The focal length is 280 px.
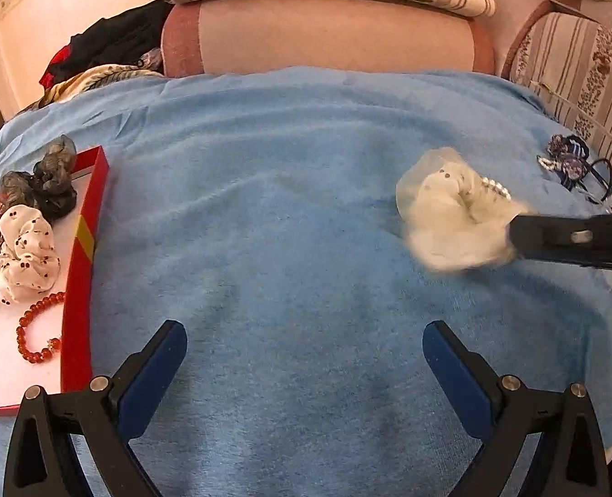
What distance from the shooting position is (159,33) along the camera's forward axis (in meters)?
0.45

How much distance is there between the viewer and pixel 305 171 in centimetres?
24.0

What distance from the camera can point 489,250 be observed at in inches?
5.64

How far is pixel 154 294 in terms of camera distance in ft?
0.54

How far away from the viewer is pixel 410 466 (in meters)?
0.10

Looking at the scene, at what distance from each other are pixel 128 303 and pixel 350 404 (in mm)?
150

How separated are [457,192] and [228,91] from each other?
0.32 meters

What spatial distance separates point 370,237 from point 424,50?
21.87 inches

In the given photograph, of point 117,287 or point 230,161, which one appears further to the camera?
point 230,161

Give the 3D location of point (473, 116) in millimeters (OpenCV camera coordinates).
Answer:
(264, -206, 346)

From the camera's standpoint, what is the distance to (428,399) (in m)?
0.12

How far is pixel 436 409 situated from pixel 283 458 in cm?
8.4

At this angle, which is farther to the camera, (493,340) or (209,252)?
(209,252)

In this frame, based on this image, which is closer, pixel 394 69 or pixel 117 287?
pixel 117 287

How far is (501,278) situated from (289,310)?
0.16 meters

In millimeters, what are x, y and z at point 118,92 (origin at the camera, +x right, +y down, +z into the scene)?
(-374, -306, 398)

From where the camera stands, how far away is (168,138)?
0.913 feet

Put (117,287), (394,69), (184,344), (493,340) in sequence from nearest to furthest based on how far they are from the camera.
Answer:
(184,344) → (493,340) → (117,287) → (394,69)

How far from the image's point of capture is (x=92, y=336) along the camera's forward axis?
138 mm

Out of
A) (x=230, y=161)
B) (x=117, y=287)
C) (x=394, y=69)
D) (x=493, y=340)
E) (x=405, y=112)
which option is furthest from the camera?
(x=394, y=69)

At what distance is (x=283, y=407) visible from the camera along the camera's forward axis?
0.12 m

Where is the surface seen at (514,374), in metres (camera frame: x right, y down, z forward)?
(0.131, 0.080, 0.127)

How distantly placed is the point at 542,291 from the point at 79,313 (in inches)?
12.95
